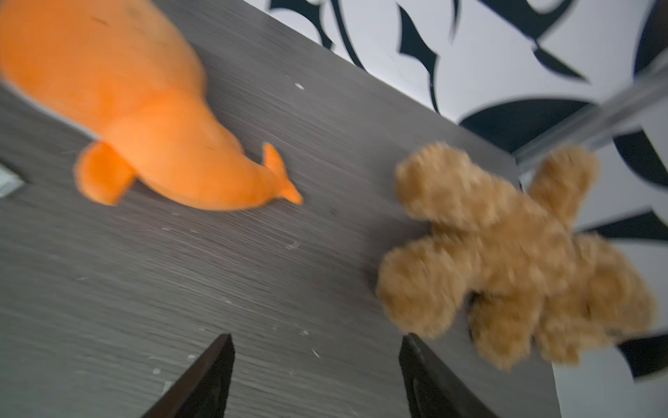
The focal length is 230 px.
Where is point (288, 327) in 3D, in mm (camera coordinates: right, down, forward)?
(-28, 92, 198)

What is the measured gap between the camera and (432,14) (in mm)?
340

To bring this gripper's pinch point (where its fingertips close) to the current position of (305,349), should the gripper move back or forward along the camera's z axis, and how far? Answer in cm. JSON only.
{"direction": "forward", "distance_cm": 10.0}

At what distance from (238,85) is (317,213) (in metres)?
0.183

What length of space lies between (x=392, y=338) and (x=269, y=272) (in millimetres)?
129

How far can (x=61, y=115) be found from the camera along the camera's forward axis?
15.6 centimetres

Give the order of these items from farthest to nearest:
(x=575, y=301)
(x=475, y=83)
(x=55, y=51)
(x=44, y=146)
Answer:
1. (x=475, y=83)
2. (x=575, y=301)
3. (x=44, y=146)
4. (x=55, y=51)

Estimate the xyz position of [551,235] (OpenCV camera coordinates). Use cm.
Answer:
(21.6, 2.1, 21.9)

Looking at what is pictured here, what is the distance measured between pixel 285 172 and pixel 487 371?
27.8 cm

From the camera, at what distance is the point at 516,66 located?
0.363m

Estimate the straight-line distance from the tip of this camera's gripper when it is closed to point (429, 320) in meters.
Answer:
0.106

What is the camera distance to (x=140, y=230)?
0.194 m

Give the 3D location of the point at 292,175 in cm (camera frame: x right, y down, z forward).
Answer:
(-3.2, -3.7, 26.1)

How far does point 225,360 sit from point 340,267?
0.154 meters

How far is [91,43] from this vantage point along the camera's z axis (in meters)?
0.145

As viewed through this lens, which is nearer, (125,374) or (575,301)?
(125,374)

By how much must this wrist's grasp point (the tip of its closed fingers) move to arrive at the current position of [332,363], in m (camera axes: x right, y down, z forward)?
(0.009, 0.069, 0.102)

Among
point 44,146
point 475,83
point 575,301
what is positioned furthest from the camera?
point 475,83

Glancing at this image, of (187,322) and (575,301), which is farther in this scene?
(575,301)

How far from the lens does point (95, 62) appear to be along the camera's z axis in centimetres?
14.7

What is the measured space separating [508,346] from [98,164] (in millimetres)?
370

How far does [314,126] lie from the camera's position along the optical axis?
304 mm

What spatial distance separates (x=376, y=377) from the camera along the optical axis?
20.3 centimetres

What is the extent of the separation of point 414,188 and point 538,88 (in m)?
0.368

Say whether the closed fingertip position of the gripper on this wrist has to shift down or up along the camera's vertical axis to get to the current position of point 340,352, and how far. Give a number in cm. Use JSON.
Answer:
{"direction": "down", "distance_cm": 6.3}

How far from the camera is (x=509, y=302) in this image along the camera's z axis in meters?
0.230
